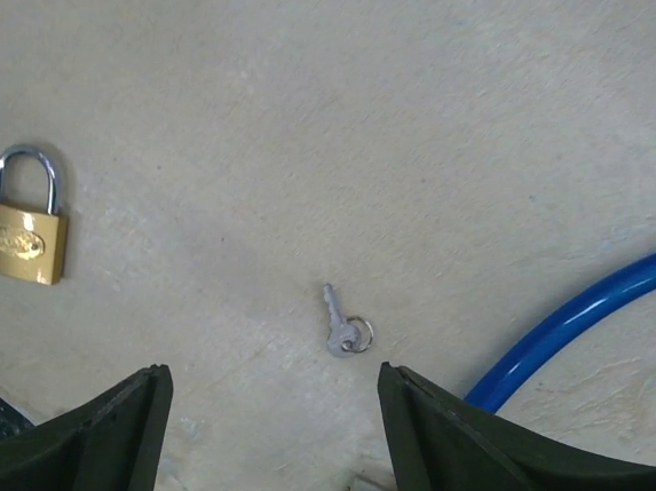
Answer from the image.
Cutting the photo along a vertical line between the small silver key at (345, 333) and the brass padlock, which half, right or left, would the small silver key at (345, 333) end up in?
Right.

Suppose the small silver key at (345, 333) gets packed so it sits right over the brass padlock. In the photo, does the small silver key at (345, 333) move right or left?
Left.

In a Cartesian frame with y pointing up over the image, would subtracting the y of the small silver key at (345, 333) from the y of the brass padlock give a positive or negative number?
Positive.

